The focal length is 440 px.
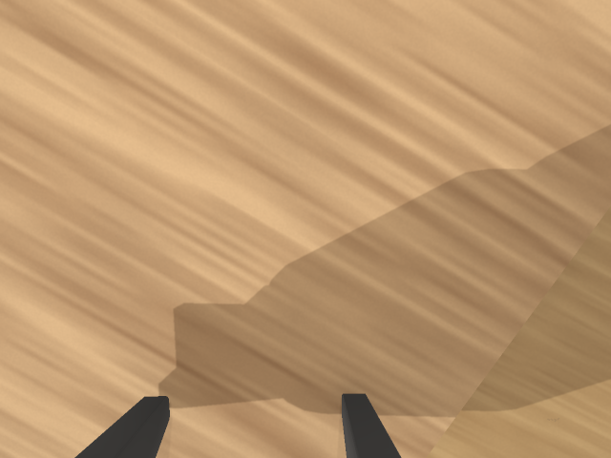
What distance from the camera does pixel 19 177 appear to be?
0.401 feet

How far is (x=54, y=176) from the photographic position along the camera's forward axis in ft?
0.40

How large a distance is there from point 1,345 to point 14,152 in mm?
58

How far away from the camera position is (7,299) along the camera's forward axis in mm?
129

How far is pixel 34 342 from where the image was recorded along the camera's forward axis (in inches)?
5.14

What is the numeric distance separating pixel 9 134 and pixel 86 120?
0.88 inches

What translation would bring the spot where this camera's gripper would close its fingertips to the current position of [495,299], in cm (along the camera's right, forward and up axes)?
(6.8, -0.6, 3.2)

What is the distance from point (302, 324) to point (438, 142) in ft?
0.21

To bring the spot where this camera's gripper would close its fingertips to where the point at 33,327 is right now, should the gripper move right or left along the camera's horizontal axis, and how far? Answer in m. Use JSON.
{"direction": "left", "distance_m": 0.066}

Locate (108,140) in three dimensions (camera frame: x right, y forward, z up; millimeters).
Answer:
(-54, 120, 24)

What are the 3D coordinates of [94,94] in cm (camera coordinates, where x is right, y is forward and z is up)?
(-5.7, 11.8, 3.6)

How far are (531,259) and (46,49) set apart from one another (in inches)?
5.61

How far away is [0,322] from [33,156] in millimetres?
51

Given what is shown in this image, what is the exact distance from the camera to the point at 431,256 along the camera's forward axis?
121 mm

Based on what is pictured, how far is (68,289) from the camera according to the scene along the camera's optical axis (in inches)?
5.01

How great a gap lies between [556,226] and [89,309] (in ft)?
0.44

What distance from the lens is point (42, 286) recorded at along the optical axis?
127 millimetres

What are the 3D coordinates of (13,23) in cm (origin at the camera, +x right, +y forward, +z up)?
(-7.7, 11.5, 5.4)

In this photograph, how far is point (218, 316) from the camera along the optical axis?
0.13 meters

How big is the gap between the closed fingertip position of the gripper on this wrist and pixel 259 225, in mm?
53

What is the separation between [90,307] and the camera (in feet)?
0.42
